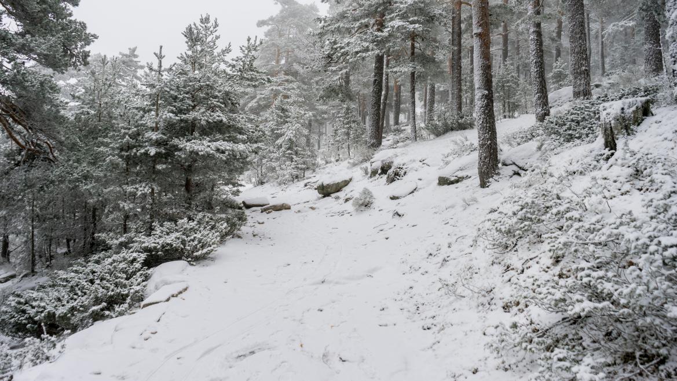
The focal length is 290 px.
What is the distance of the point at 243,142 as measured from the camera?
33.2 ft

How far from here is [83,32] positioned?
9766 mm

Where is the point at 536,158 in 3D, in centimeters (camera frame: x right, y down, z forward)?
(501, -81, 737)

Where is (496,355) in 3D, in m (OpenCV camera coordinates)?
(1.62, 1.69, 2.98)

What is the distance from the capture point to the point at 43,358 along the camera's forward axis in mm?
3775

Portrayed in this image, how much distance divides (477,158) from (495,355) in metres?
7.51

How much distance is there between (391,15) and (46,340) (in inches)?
657

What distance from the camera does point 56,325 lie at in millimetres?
5750

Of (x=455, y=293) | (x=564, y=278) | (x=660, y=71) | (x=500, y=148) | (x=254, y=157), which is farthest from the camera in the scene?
(x=254, y=157)

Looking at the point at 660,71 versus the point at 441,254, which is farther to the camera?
the point at 660,71

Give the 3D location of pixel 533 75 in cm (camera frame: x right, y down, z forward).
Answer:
(702, -414, 1048)

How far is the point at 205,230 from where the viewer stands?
8.12m

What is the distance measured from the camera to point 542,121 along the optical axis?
961 centimetres

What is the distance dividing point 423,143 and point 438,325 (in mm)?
12414

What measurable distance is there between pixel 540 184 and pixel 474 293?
95.1 inches

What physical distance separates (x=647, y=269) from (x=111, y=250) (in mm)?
10598

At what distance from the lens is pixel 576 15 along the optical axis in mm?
10961

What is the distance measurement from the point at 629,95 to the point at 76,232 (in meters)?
18.4

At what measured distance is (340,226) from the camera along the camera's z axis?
10.5m

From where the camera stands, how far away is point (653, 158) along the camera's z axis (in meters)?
3.42

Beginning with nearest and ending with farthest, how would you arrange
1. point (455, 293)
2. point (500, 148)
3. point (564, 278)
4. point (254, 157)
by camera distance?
point (564, 278), point (455, 293), point (500, 148), point (254, 157)

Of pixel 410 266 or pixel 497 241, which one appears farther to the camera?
pixel 410 266

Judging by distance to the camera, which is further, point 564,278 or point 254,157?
point 254,157
